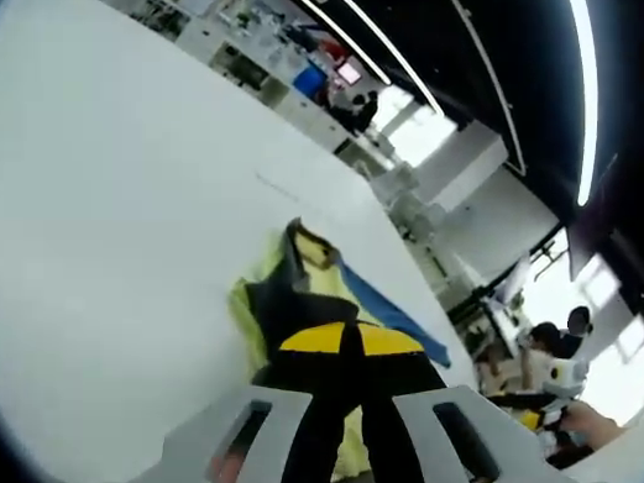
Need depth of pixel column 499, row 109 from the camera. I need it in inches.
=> 115.1 inches
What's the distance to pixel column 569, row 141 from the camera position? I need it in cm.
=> 203.4 centimetres
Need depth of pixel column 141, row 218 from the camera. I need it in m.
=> 0.275 metres
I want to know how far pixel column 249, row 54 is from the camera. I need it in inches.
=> 71.7 inches
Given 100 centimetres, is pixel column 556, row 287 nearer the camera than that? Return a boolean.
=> false
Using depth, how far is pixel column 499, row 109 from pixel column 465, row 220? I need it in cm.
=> 231.3 centimetres
